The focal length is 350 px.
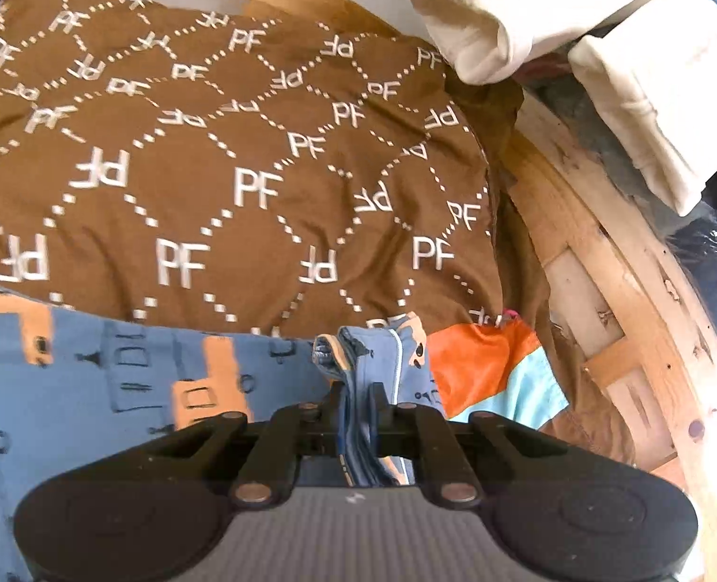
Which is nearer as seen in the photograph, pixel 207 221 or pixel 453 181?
pixel 207 221

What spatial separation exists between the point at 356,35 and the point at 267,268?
0.963ft

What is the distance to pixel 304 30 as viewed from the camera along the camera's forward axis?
294 mm

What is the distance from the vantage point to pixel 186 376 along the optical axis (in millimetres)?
162

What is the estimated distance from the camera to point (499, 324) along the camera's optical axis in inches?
10.95

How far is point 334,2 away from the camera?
0.336 m

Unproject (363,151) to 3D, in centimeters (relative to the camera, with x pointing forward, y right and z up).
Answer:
(28.9, 0.4, 12.2)

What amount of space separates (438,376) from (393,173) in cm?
16.6

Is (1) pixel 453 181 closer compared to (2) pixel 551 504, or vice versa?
(2) pixel 551 504

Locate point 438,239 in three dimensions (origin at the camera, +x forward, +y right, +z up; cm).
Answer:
(25.9, 6.1, 3.9)

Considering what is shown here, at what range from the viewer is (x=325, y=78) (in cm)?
31.0

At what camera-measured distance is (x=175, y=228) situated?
0.182 meters

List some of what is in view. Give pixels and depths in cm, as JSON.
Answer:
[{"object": "brown PF cloth", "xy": [239, 177], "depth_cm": 21.2}, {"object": "pants", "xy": [116, 384], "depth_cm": 13.7}]

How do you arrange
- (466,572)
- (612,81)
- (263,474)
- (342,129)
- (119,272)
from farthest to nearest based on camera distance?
(342,129) > (612,81) > (119,272) > (263,474) > (466,572)

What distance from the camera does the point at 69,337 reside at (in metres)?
0.126

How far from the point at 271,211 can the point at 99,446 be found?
17.6 centimetres

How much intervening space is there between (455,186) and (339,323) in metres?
0.165

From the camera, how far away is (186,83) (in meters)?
0.244
